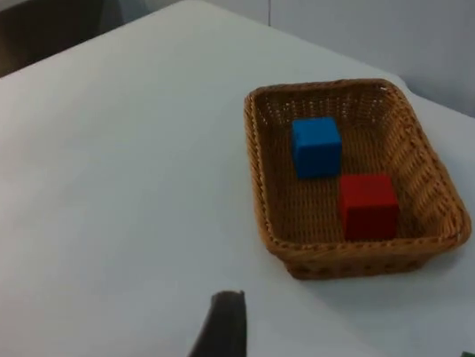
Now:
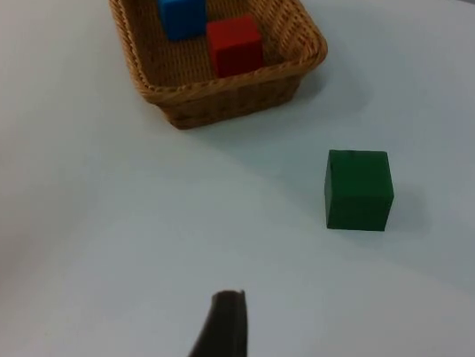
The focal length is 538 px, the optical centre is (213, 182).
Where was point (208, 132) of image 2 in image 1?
[326, 289]
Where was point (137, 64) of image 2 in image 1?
[265, 210]
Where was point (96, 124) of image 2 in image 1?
[213, 257]
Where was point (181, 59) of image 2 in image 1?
[307, 200]
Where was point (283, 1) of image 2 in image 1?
[425, 161]
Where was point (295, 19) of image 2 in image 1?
[437, 186]
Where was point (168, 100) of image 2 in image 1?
[291, 258]
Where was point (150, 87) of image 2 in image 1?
[274, 240]
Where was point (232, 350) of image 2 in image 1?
on the gripper
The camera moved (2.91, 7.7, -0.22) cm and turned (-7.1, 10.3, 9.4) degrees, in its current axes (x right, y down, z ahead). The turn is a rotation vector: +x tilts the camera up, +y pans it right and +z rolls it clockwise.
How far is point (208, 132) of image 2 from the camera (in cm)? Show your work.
Same point in image 1: (326, 289)
Lens distortion: small
Without the rotation = (326, 289) rotated by (7.1, -10.3, -9.4) degrees = (237, 208)
Shift in y = 208 - 132 = 76 px
Pixels from centre = 208 - 182 = 26 px
Depth = (focal length * move down - pixels from centre * move ahead) / shift = (538 * 7.7 - 26 * (-0.22)) / 76 = (4142.6 - (-5.72)) / 76 = 4148.32 / 76 = 54.6 cm
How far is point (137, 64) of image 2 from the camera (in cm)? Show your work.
Same point in image 1: (265, 210)
Lens distortion: small
Without the rotation = (265, 210) rotated by (7.1, -10.3, -9.4) degrees = (167, 142)
Shift in y = 142 - 64 = 78 px
Pixels from centre = 142 - 182 = -40 px
Depth = (focal length * move down - pixels from centre * move ahead) / shift = (538 * 7.7 - (-40) * (-0.22)) / 78 = (4142.6 - 8.8) / 78 = 4133.8 / 78 = 53.0 cm
